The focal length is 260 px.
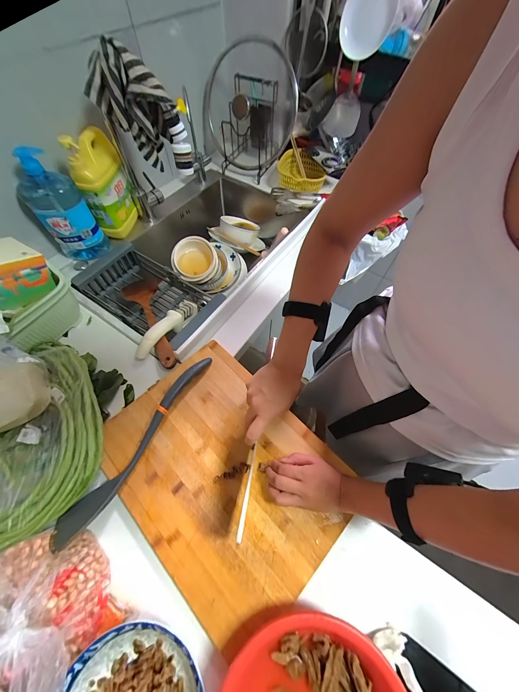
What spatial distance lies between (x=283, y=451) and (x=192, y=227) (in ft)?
2.619

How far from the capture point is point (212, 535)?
0.400 m

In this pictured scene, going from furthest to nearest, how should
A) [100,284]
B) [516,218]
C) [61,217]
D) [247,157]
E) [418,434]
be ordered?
[247,157], [100,284], [61,217], [418,434], [516,218]

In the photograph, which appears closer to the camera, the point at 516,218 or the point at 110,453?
the point at 516,218

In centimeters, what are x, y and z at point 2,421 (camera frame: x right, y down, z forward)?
(-38.7, 11.4, 38.7)

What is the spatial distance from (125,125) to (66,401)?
1.847 feet

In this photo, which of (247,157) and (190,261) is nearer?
(190,261)

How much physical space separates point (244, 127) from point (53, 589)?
1.102 m

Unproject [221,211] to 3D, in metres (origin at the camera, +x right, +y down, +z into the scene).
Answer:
(-0.146, -0.509, 0.970)

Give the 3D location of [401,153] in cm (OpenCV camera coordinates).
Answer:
(13.3, -18.0, 24.0)

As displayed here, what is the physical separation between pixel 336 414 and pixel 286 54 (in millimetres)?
975

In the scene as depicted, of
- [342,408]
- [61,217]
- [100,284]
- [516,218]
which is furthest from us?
[100,284]

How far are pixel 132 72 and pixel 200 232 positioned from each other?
479mm

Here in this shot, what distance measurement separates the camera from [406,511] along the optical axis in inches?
12.60

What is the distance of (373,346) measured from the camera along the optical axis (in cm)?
38.2

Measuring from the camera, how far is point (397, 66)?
2.553 ft

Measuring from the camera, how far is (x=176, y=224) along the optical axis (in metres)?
0.848

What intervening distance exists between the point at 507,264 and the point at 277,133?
0.969 m

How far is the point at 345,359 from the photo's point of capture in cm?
43.9

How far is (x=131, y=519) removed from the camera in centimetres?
41.7

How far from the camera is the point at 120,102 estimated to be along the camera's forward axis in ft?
1.580

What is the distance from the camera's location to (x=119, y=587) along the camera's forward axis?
38.0 centimetres

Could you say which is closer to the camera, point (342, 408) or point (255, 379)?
point (255, 379)
